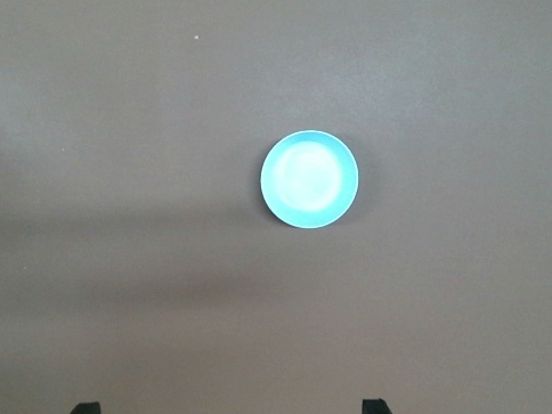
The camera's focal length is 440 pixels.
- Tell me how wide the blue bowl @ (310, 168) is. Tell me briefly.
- 123 millimeters
